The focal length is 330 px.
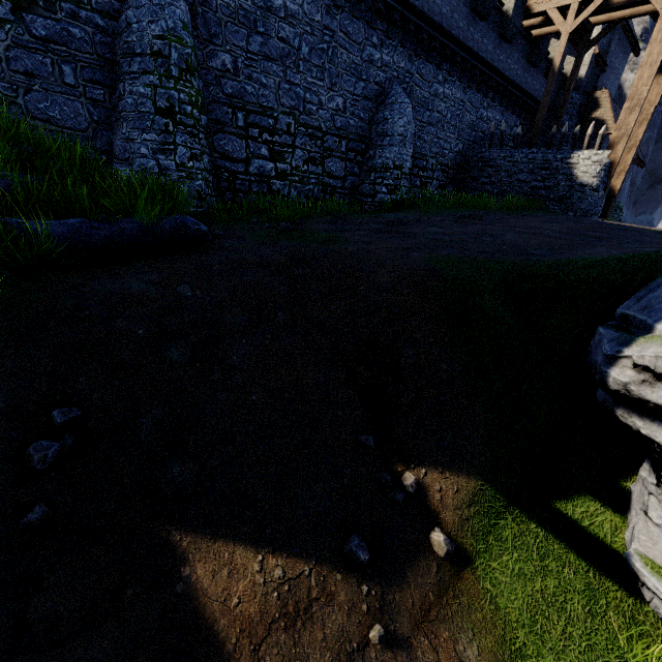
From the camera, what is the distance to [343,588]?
12.0 feet

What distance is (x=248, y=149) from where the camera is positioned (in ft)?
40.7

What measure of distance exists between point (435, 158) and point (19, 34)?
59.0 feet

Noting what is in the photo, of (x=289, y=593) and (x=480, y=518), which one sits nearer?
(x=289, y=593)

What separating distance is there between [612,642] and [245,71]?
16.1m

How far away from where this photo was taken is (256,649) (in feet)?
9.94

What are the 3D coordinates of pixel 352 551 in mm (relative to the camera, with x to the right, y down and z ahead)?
(245, 2554, 3828)

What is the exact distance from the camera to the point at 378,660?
3398mm

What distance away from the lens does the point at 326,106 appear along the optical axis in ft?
45.0

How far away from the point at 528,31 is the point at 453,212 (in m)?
15.0

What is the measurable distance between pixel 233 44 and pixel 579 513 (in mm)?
15206

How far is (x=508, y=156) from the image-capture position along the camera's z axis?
1898 cm

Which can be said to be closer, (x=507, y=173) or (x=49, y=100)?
(x=49, y=100)

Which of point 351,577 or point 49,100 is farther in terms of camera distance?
point 49,100

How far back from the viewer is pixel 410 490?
4.57m

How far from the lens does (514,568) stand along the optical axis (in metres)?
4.56

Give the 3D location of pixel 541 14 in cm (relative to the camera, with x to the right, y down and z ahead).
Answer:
(1162, -1744, 1827)

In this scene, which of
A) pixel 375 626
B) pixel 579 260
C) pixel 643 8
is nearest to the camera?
pixel 375 626

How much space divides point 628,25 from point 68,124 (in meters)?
38.5

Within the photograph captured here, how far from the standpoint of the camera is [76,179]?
19.1 ft

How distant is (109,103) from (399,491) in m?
12.4

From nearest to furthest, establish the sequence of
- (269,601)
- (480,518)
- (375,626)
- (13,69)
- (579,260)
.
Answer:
1. (269,601)
2. (375,626)
3. (480,518)
4. (579,260)
5. (13,69)

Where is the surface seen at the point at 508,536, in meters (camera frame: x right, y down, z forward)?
(2.56, 2.97, 4.79)
